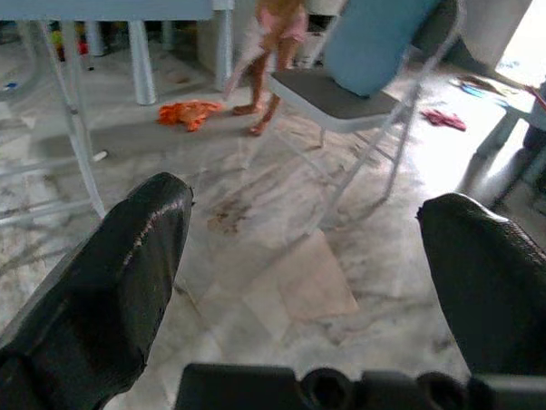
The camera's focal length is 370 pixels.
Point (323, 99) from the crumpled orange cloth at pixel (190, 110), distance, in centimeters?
70.2 cm
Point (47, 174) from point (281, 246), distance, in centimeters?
78.1 cm
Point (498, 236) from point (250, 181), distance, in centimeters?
123.4 cm
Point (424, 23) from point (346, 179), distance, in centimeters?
47.0 cm
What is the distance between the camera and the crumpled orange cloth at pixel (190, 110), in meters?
1.514 m
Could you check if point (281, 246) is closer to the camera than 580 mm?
no
